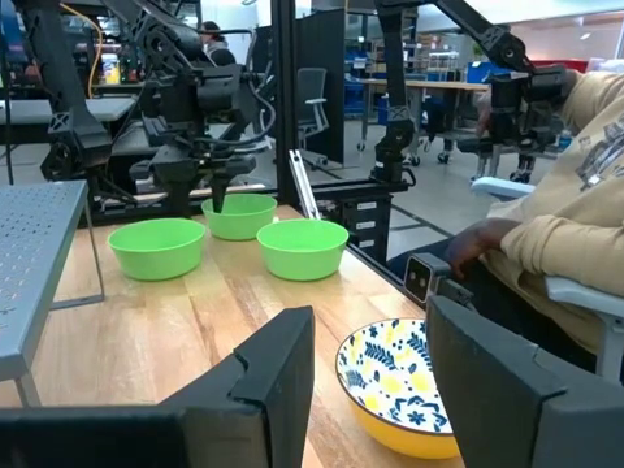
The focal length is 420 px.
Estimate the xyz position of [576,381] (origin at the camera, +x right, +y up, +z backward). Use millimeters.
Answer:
(39, -22, -60)

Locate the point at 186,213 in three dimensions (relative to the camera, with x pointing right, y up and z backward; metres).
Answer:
(-0.219, 0.035, -0.745)

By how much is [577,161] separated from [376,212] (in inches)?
16.32

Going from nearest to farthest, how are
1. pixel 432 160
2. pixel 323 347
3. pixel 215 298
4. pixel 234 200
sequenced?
pixel 323 347
pixel 215 298
pixel 234 200
pixel 432 160

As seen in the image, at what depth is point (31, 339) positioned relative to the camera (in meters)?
0.19

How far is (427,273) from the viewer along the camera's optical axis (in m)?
0.45

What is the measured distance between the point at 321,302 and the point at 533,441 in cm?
42.0

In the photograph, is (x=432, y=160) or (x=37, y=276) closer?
(x=37, y=276)

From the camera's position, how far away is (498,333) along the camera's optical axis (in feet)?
0.26

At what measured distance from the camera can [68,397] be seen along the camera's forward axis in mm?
336

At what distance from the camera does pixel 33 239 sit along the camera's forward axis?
0.29m

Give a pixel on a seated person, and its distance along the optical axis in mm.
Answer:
(611, 222), 534 mm

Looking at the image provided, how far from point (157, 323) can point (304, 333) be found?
1.278 ft

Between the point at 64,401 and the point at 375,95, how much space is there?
3.67 m

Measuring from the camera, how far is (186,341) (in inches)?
16.01

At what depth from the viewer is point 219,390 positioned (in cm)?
6.1

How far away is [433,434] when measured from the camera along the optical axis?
236 mm

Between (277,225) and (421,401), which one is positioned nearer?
(421,401)
